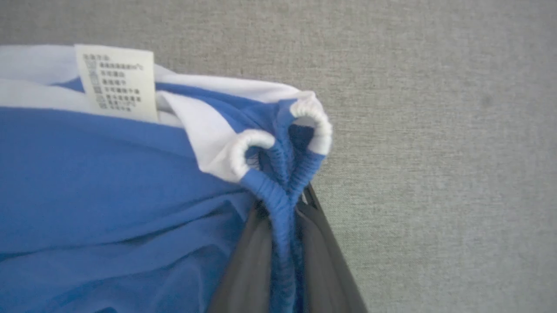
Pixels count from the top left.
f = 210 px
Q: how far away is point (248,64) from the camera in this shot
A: around 10.6 centimeters
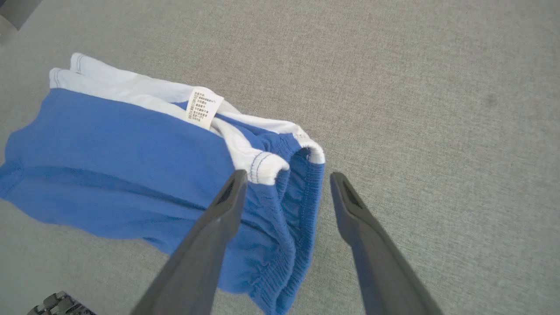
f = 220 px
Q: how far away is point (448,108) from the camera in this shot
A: around 15.9 centimeters
